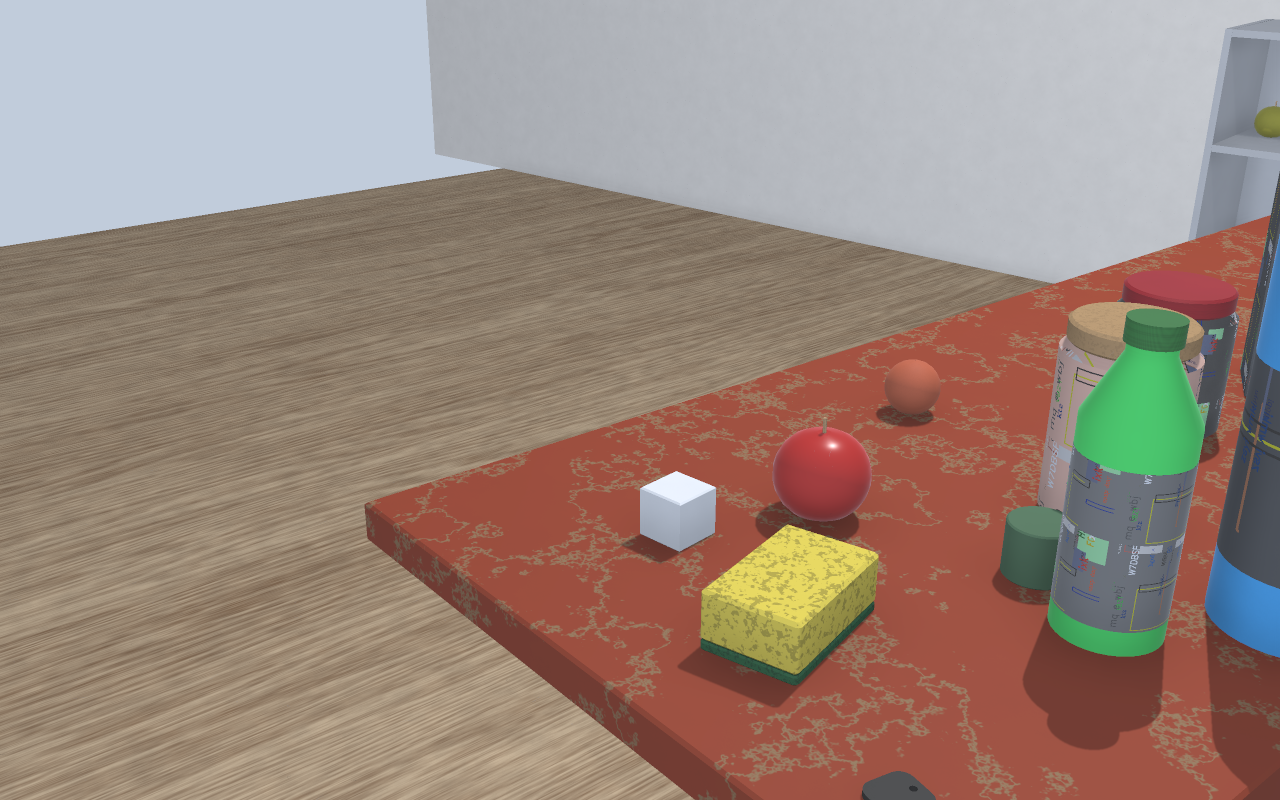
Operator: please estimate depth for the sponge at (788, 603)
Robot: 650 mm.
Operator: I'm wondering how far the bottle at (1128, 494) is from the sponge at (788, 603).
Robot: 182 mm.
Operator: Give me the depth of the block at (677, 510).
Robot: 764 mm.
